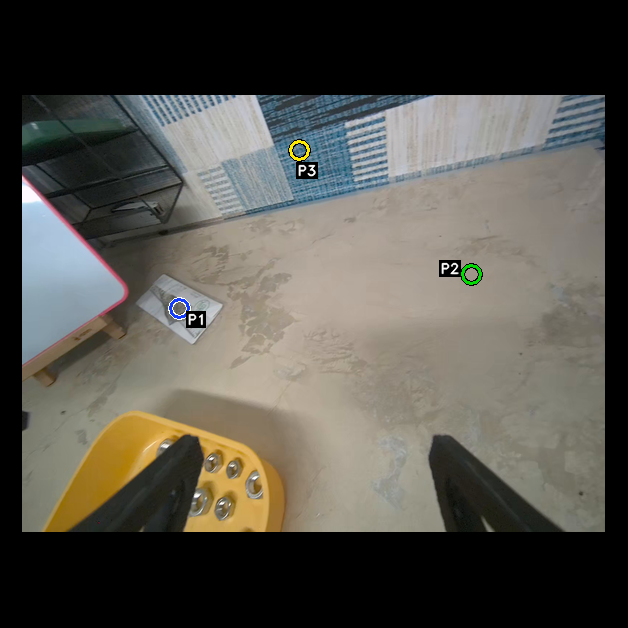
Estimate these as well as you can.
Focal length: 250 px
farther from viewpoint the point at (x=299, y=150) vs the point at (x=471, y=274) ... the point at (x=299, y=150)
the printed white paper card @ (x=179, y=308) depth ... 47 cm
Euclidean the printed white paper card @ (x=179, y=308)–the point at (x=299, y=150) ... 37 cm
